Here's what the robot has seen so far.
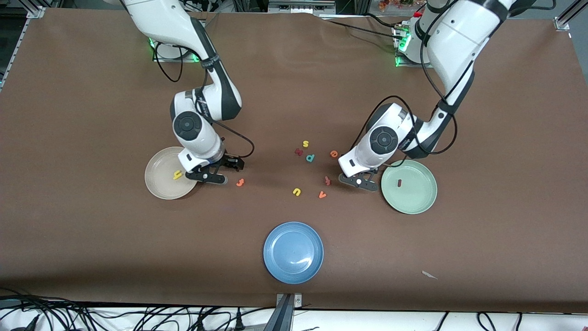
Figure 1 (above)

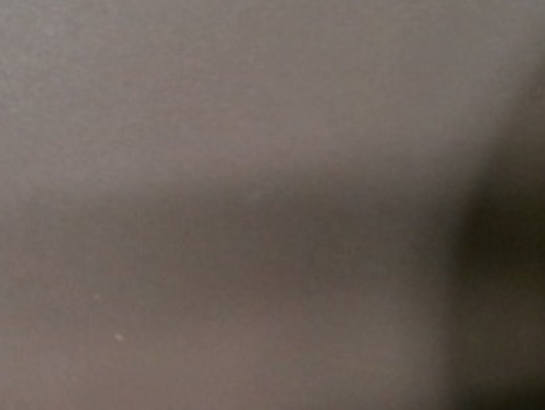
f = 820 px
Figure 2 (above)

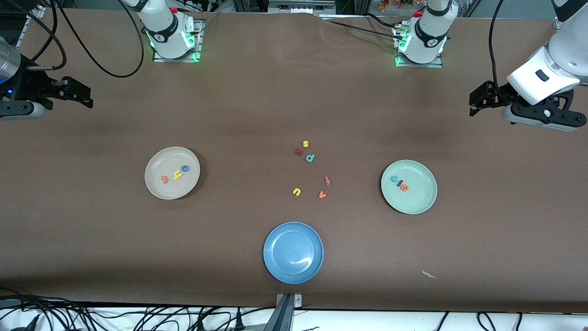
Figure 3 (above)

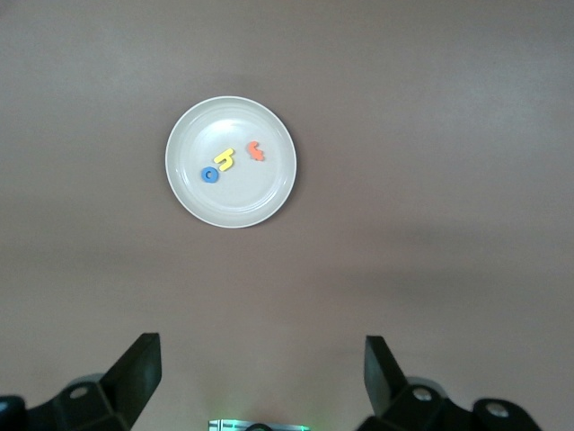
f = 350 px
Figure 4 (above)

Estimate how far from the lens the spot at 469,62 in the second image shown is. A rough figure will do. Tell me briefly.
The depth is 187mm.

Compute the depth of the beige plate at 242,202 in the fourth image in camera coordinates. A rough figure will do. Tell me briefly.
Depth: 558mm.

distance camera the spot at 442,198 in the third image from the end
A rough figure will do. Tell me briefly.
189mm, roughly.

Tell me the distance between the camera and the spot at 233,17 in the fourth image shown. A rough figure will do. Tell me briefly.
Looks like 503mm.

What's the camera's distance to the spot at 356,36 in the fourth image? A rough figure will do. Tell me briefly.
It's about 507mm away.

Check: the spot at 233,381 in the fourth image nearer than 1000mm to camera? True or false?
true

